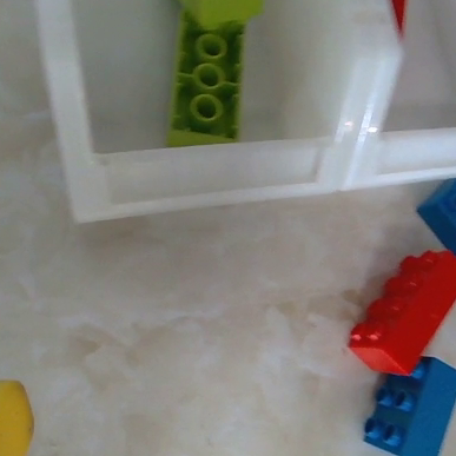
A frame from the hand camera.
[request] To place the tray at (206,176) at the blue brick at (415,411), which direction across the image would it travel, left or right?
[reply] right
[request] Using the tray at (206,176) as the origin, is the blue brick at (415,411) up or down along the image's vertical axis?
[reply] down
